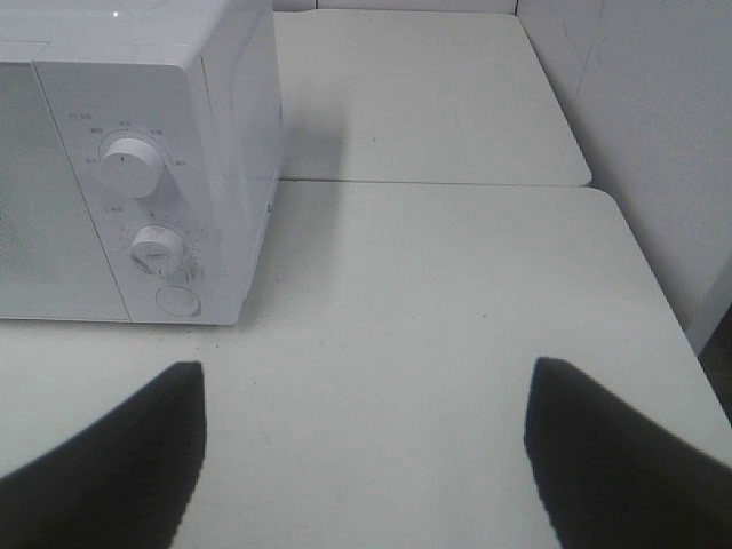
The white round timer knob at [158, 252] lies roughly 34.0 cm from the fingertips.
The gap between the jaw tips and the round button at [133, 166] is about 30.7 cm.
